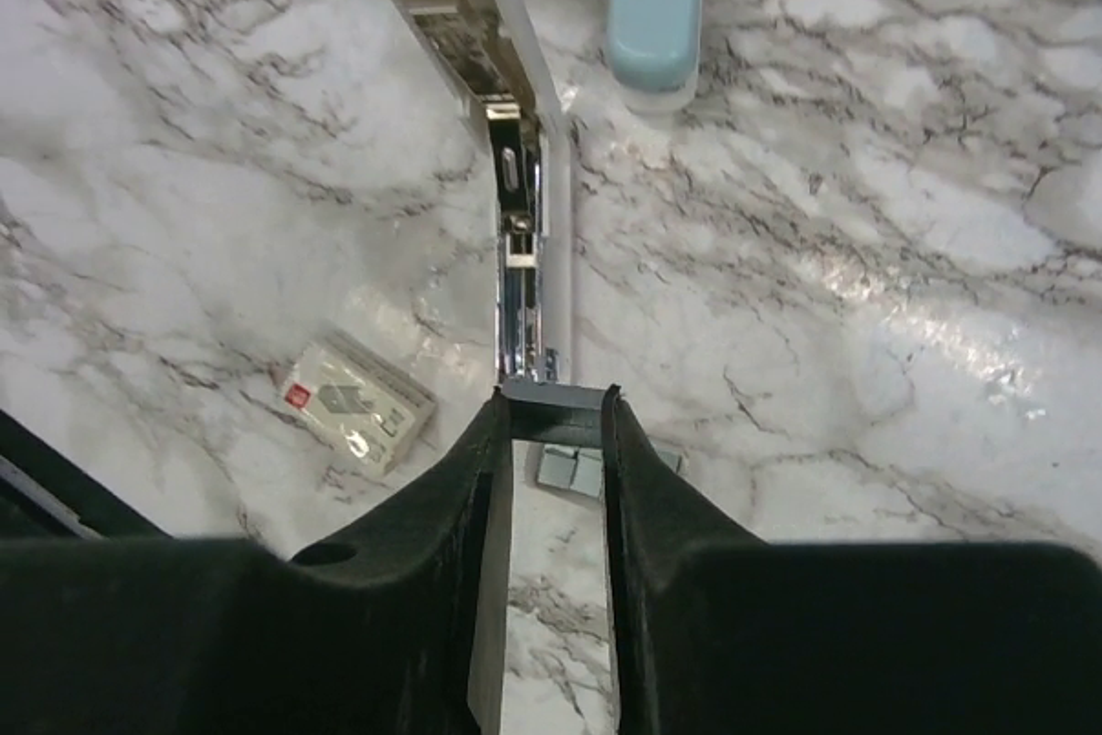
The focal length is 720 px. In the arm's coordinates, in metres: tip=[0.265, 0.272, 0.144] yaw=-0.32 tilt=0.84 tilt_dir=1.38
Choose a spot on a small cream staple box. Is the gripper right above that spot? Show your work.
Small cream staple box: at (362, 406)
Spot straight below the gripper: (560, 418)
Offset right in the picture: about -0.101 m
Offset up in the picture: about -0.016 m
Picture right, in the arm's axes = (cos(yaw), sin(yaw)) = (cos(-0.32), sin(-0.32)) = (0.949, -0.315)
Picture up, in the arm's axes = (-sin(yaw), cos(yaw)) = (0.315, 0.949)
Move = offset right * picture right + offset up * picture up = -0.101 * (0.949, -0.315) + (-0.016) * (0.315, 0.949) = (-0.101, 0.017) m
Target = tip + move = (0.265, 0.272) + (-0.101, 0.017) = (0.164, 0.289) m
Length of the move = sqrt((-0.101)^2 + 0.017^2) = 0.102 m
Lined up (within 0.02 m)? 0.102 >= 0.02, so no
